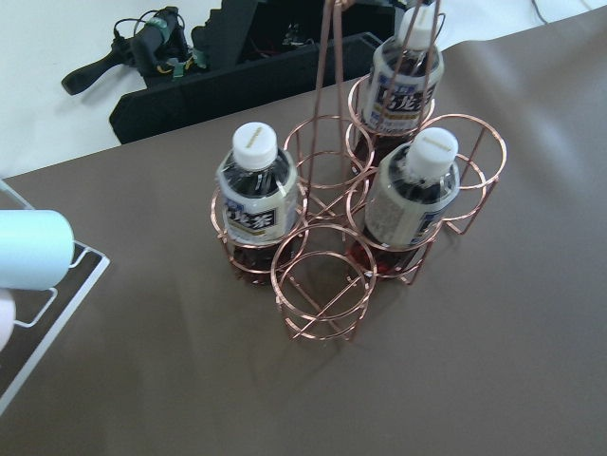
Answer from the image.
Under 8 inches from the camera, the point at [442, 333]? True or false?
false
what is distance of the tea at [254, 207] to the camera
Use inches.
approx. 13.9 inches
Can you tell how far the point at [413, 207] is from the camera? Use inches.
approx. 13.4 inches
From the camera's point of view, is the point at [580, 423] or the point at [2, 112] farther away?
the point at [2, 112]
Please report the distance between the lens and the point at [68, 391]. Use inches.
approx. 18.0 inches
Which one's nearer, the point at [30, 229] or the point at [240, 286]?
the point at [30, 229]
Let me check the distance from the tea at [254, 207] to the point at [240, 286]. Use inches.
approx. 6.5 inches
